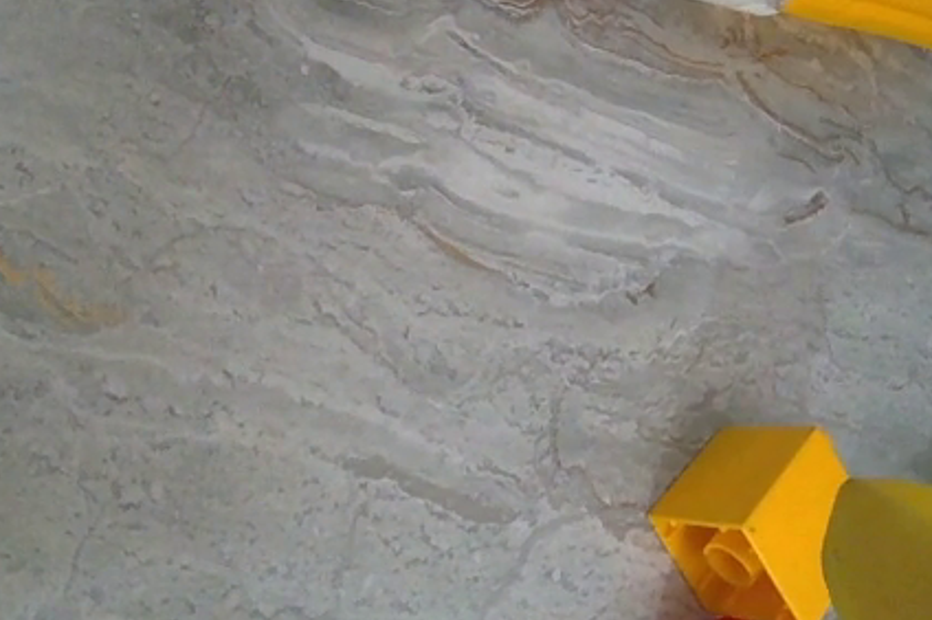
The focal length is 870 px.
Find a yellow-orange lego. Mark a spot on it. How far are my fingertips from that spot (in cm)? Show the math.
Where the fingertips would meet: pixel (394, 528), depth ~ 9.3 cm
Yellow-orange lego: pixel (739, 522), depth ~ 20.0 cm
Forward = object depth - fingertip depth = 20.0 - 9.3 = 10.7 cm
Right of the fingertips ~ 8.2 cm
Down from the fingertips ~ 3.9 cm
Distance = sqrt(forward**2 + right**2 + down**2) = sqrt(10.7**2 + 8.2**2 + 3.9**2) = 14.0 cm
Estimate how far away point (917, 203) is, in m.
0.31
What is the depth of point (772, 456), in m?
0.22
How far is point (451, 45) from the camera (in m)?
0.23
